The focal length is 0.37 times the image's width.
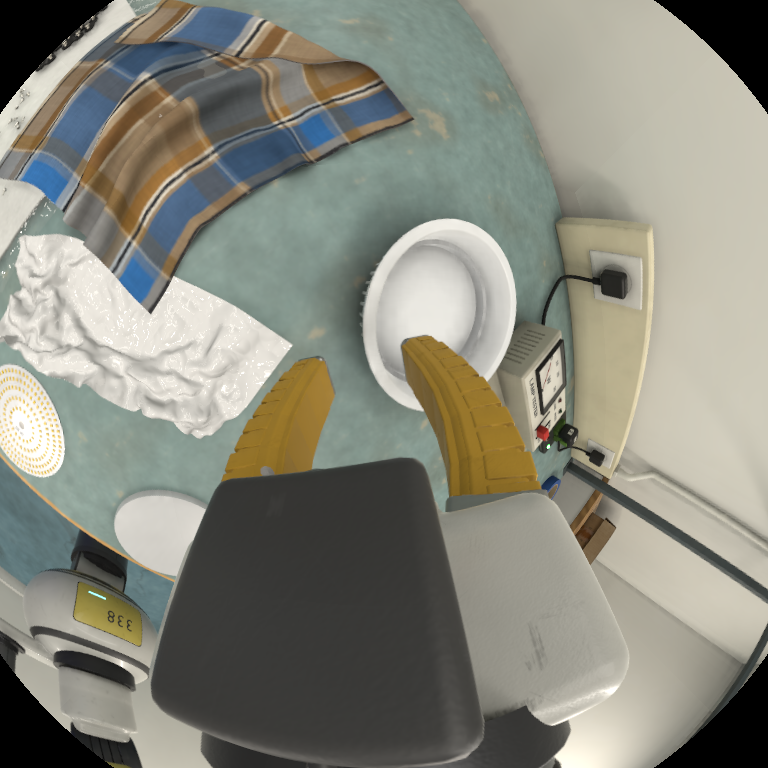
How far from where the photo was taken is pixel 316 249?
19.3 centimetres

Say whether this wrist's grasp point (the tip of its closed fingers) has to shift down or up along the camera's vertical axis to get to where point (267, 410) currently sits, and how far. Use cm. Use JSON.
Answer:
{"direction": "down", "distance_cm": 2.0}

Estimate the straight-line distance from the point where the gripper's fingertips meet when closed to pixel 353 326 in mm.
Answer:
76

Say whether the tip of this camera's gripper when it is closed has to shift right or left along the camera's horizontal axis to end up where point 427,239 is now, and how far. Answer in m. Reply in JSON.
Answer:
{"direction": "right", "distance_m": 0.047}

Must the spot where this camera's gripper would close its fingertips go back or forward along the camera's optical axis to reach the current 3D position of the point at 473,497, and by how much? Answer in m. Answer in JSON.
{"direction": "back", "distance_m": 0.109}

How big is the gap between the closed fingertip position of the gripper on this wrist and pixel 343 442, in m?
0.121

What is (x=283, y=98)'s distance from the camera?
0.126 m

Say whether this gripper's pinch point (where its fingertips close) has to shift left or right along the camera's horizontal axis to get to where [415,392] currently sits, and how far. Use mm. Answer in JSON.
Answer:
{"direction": "right", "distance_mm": 28}

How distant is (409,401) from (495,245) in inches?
6.18

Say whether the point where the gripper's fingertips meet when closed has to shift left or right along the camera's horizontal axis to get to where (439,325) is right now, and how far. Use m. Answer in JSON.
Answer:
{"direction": "right", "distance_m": 0.064}

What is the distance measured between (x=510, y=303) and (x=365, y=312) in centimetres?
15.4

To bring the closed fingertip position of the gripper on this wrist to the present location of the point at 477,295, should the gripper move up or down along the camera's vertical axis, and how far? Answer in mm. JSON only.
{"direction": "up", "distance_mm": 83}

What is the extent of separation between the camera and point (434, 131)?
19.3 cm

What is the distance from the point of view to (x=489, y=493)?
6.1cm

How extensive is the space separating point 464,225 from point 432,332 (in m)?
0.106

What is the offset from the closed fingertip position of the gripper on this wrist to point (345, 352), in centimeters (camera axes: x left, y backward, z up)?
(2.2, -6.7, 1.8)

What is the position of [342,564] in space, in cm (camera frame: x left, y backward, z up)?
(0.4, -2.3, -1.7)

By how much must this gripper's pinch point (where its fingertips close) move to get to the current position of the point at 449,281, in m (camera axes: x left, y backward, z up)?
(-0.073, -0.084, 0.090)

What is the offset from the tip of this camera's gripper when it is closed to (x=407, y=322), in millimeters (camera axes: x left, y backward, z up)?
(-31, -80, 47)

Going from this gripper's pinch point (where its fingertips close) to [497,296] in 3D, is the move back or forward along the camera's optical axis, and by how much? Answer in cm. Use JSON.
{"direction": "forward", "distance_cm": 8.9}
